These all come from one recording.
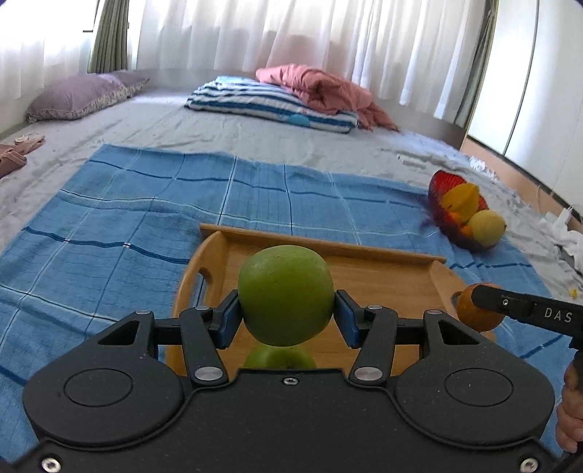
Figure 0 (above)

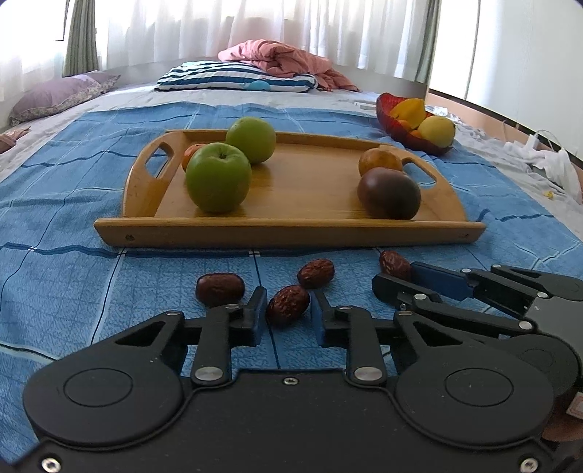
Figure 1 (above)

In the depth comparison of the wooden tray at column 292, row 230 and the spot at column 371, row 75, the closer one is the wooden tray at column 292, row 230.
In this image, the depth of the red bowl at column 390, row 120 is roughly 20.7 in.
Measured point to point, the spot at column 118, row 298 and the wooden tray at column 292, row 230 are 5.2 in apart.
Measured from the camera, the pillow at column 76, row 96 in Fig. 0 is 28.8 in away.
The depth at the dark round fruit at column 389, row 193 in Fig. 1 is 8.9 in.
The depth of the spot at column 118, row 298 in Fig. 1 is 5.7 in.
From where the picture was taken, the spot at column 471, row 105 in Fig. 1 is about 44.5 in away.
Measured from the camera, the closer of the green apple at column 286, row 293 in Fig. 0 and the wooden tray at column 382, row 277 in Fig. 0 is the green apple.
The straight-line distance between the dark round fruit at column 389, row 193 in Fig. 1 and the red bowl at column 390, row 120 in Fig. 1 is 15.0 in.
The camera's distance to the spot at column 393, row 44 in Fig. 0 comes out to 49.1 in.
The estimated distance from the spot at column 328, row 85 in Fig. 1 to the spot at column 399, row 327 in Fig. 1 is 59.4 in.
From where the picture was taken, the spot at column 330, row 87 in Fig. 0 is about 36.7 in away.
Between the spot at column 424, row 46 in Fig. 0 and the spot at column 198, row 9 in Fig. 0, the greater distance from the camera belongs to the spot at column 424, row 46 in Fig. 0.
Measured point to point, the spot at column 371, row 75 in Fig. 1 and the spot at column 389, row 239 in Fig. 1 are 68.1 in apart.
